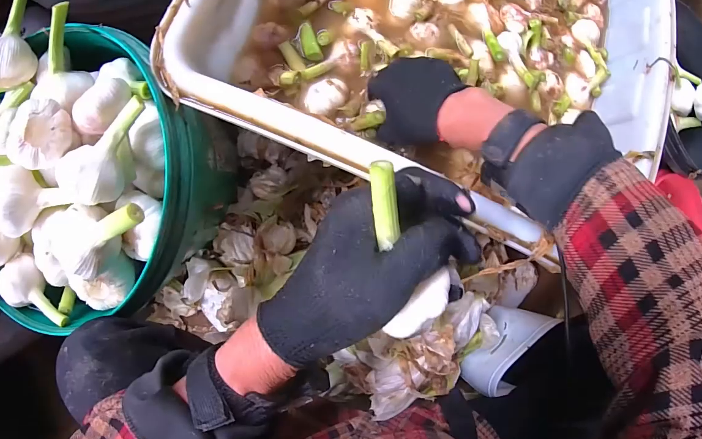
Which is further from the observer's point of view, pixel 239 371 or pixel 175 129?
pixel 175 129

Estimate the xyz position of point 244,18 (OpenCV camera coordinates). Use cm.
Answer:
(-11.2, -22.2, 36.0)

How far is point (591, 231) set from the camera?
0.660 ft

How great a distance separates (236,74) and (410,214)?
0.293 m

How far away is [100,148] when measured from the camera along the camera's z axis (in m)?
0.236

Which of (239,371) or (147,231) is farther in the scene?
(147,231)

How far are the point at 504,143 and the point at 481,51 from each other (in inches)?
8.56

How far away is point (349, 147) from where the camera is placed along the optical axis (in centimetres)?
27.9

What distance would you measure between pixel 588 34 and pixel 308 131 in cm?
45.1

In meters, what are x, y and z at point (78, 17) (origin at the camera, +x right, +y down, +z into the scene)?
(-0.450, -0.349, 0.443)

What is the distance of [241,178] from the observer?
0.570 m

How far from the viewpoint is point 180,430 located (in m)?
0.170

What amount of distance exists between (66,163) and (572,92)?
0.568 m

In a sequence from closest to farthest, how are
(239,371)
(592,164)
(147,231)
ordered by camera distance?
(239,371) → (592,164) → (147,231)

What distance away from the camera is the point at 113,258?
27.2 cm

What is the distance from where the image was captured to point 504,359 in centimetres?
42.4

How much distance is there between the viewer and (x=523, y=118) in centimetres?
26.0

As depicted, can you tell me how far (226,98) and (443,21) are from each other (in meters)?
0.293

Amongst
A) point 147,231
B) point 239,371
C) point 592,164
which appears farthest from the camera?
point 147,231

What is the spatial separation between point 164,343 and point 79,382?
81 mm

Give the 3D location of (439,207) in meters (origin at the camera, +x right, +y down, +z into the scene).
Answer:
(0.051, -0.007, 0.214)

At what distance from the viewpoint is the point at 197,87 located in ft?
0.884
